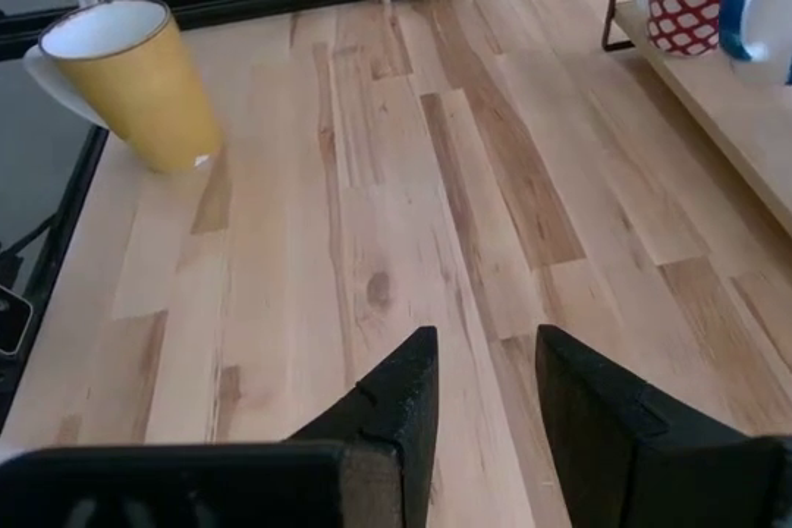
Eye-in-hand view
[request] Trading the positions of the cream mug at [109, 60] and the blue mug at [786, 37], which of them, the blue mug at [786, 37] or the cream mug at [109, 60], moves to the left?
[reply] the blue mug
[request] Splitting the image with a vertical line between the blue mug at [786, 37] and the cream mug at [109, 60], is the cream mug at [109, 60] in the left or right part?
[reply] left
